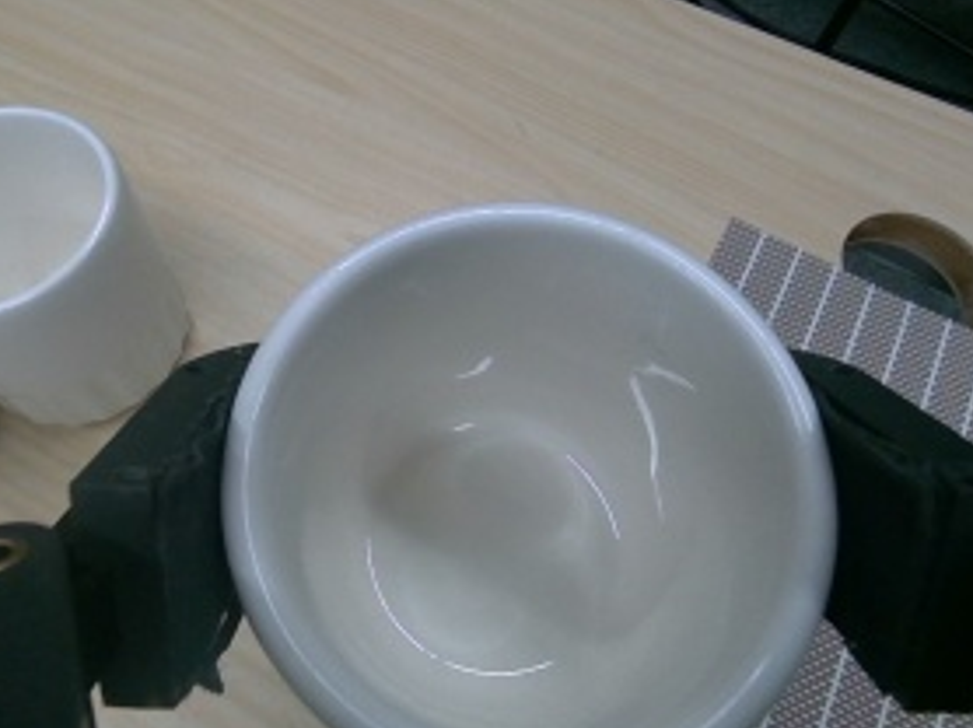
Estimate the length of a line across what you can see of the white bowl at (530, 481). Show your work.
Physical size ≈ 6.3 cm
Edge pixels: (225, 484), (831, 484)
Apparent size = 831 - 225 = 606 px
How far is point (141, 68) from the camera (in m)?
0.291
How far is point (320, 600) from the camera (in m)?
0.087
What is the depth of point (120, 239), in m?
0.179
